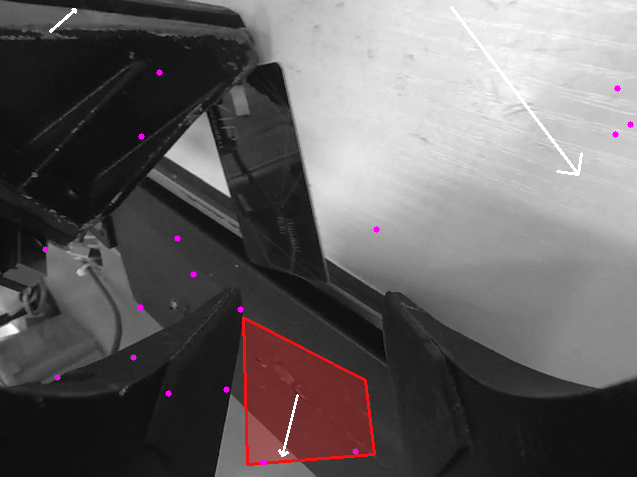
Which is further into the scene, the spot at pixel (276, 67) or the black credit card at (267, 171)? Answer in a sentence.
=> Checking the spot at pixel (276, 67) against the black credit card at (267, 171), the farther from the camera turns out to be the black credit card at (267, 171).
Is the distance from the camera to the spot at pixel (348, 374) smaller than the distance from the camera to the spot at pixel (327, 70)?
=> no
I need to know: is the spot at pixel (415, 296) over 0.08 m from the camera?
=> yes
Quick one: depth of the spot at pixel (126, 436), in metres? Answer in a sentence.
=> The spot at pixel (126, 436) has a depth from the camera of 0.060 m.
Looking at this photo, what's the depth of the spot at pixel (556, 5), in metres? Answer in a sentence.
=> The distance between the lens and the spot at pixel (556, 5) is 0.083 m.
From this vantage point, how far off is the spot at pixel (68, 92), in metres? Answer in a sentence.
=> The z-distance from the camera to the spot at pixel (68, 92) is 0.117 m.
